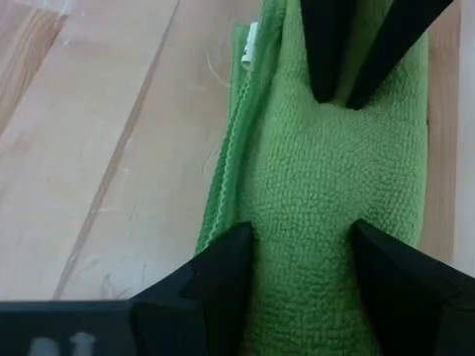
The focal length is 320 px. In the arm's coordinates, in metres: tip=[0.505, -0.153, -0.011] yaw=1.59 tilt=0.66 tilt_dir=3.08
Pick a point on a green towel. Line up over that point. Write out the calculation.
Green towel: pixel (331, 168)
Going straight down, the gripper lands at: (298, 237)
Gap right in the image: about 0.009 m
Gap up in the image: about 0.020 m
Image right, in the arm's axes = (cos(yaw), sin(yaw)) = (cos(1.59), sin(1.59)) = (-0.019, 1.000)
Image up, in the arm's axes = (-sin(yaw), cos(yaw)) = (-1.000, -0.019)
Move = gap right * image right + gap up * image up = 0.009 * (-0.019, 1.000) + 0.020 * (-1.000, -0.019) = (-0.020, 0.009) m
New position = tip + move = (0.505, -0.153) + (-0.020, 0.009) = (0.485, -0.144) m
Distance to move = sqrt((-0.020)^2 + 0.009^2) = 0.022 m
Already lined up (within 0.02 m)? 0.022 >= 0.02, so no
